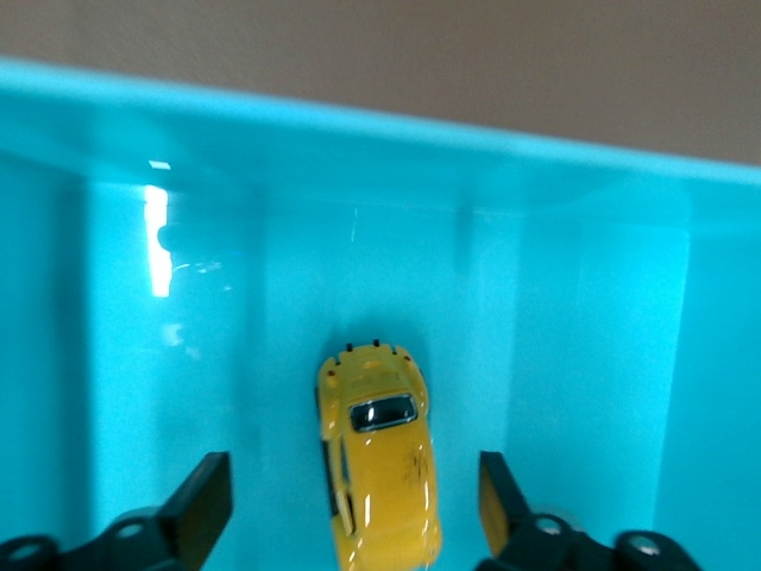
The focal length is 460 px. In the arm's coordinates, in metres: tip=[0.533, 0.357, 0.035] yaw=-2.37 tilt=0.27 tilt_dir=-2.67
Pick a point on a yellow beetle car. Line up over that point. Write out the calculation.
Yellow beetle car: at (377, 468)
Spot straight below the gripper: (355, 464)
Gap right in the picture ≈ 0.006 m
Gap up in the picture ≈ 0.002 m
Picture right, in the arm's axes = (cos(yaw), sin(yaw)) = (cos(-2.37), sin(-2.37)) = (-0.717, -0.697)
Picture up, in the arm's axes = (-sin(yaw), cos(yaw)) = (0.697, -0.717)
Move = gap right × picture right + gap up × picture up = 0.006 × (-0.717, -0.697) + 0.002 × (0.697, -0.717) = (-0.003, -0.006) m
Goal = tip + move = (0.533, 0.357) + (-0.003, -0.006) = (0.530, 0.351) m
Length of the move = √((-0.003)² + (-0.006)²) = 0.007 m
Lined up already (within 0.02 m)? 0.007 < 0.02, so yes
